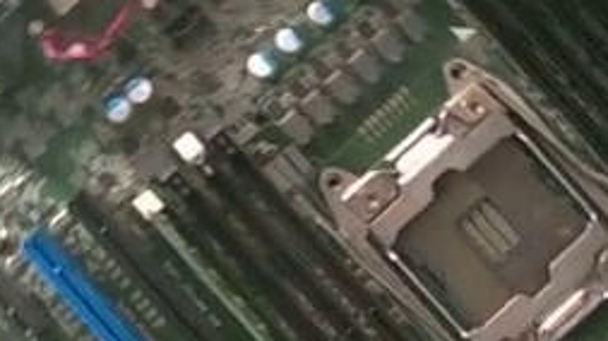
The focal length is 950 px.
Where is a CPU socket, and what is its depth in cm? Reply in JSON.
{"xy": [496, 234], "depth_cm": 32.2}
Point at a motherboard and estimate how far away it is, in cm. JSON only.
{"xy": [352, 198], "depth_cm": 31.8}
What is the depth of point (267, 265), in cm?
32.2
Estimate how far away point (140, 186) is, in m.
0.323
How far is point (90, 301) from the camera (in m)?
0.314
